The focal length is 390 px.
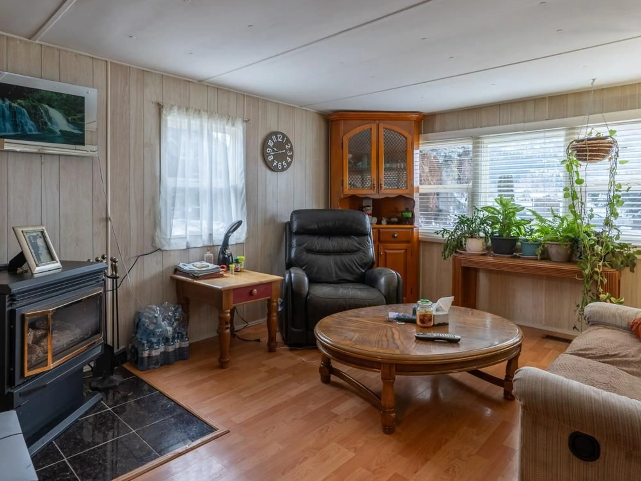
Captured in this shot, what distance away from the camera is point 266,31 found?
2.31 meters

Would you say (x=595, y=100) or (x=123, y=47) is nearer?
(x=123, y=47)

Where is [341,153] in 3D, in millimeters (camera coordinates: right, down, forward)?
(226, -1008, 4520)

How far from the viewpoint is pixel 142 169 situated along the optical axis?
117 inches

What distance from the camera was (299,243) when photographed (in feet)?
12.7

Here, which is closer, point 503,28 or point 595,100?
point 503,28

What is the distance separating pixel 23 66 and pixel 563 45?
137 inches

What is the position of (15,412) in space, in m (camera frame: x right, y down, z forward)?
(-0.86, 0.48, 1.07)

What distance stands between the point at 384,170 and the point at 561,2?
2540 millimetres

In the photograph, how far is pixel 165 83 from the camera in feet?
10.1

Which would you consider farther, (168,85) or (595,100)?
(595,100)

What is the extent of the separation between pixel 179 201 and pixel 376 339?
1945 millimetres

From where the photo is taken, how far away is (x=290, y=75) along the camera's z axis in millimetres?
3155

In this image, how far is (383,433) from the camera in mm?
2182

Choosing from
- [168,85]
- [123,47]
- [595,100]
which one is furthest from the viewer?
[595,100]

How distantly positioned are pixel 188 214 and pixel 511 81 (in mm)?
2987

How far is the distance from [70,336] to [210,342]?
1.44 m

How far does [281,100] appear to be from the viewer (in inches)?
156

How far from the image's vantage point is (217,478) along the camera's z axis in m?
1.78

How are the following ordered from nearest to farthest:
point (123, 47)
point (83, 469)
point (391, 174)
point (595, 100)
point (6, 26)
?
point (83, 469), point (6, 26), point (123, 47), point (595, 100), point (391, 174)

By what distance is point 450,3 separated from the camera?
2057 mm

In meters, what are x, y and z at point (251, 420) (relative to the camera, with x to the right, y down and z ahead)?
(-0.39, 1.01, 2.25)

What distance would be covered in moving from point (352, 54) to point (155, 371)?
105 inches
